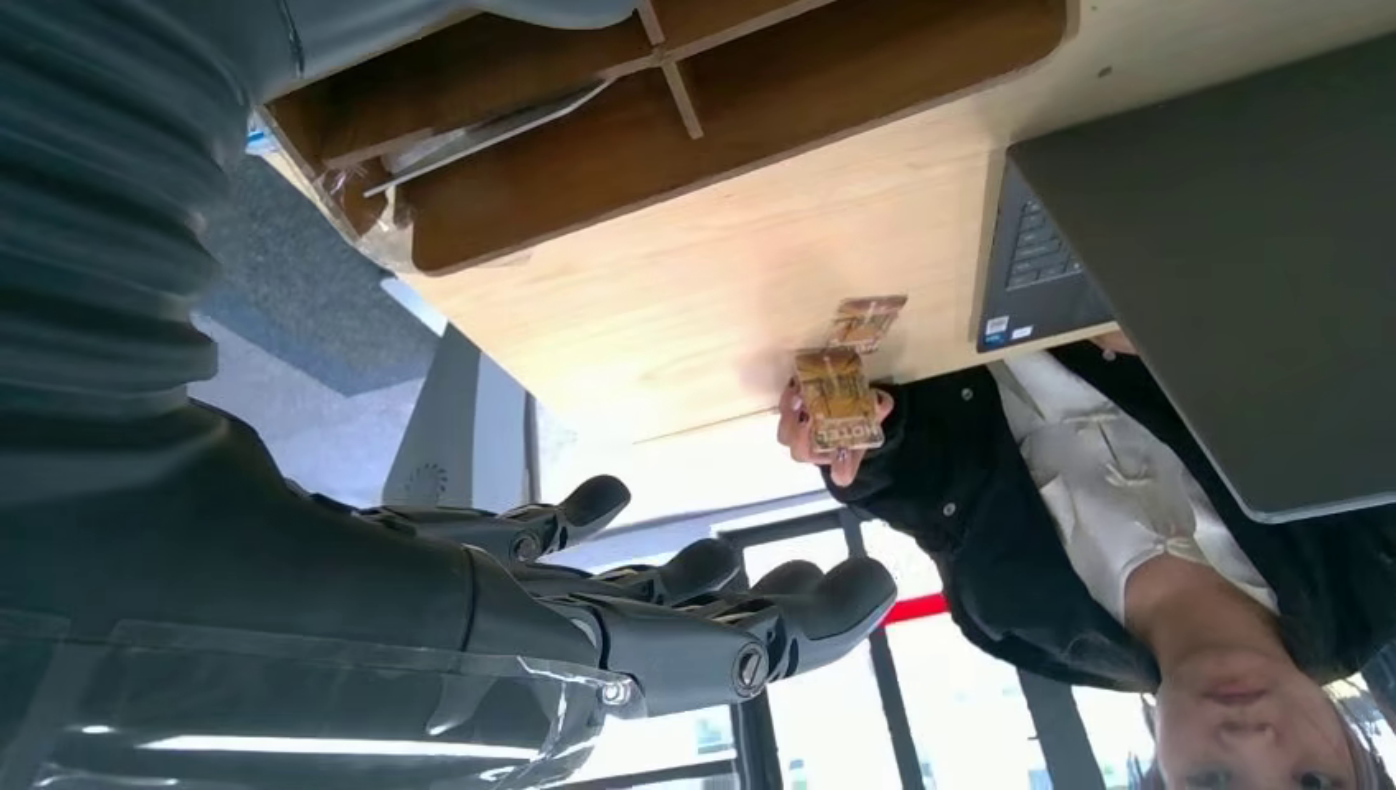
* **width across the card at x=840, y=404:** 5.4 cm
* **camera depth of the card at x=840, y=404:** 55.8 cm
